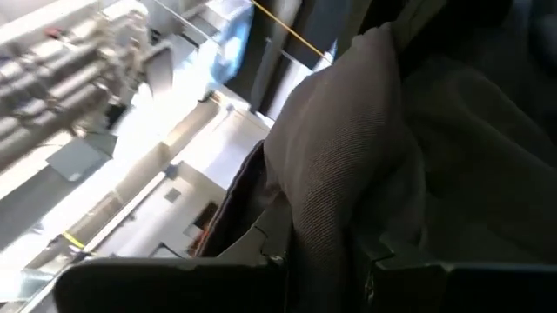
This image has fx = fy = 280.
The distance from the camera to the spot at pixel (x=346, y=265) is 0.08 m.
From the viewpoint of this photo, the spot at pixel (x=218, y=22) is 2.82 m away.
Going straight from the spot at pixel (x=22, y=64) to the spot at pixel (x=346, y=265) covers 1.92 m.
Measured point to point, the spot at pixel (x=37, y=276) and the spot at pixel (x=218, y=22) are 3.36 m apart.
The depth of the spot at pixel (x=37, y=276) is 3.04 m.
